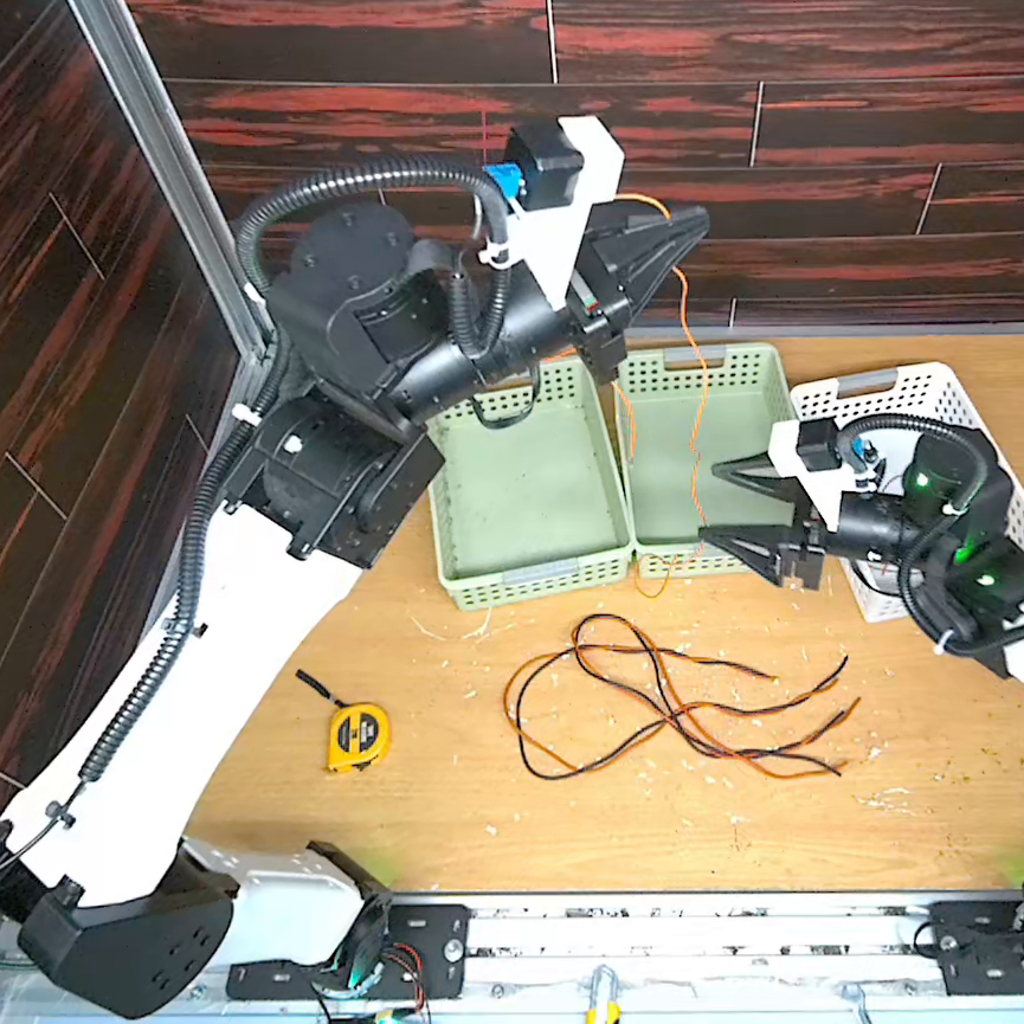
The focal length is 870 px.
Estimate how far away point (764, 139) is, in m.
0.996
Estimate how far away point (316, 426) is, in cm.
43.7
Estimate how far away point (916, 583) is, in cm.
64.3
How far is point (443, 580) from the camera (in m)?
0.892
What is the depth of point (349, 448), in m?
0.427
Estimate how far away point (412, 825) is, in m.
0.829
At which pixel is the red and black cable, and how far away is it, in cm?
(733, 754), 85.7 cm
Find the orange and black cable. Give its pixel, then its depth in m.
(567, 712), 0.894 m
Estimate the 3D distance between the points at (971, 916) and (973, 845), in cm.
6.7
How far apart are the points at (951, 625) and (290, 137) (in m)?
0.867
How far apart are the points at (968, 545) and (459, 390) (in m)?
0.386
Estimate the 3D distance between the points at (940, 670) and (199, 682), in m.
0.751
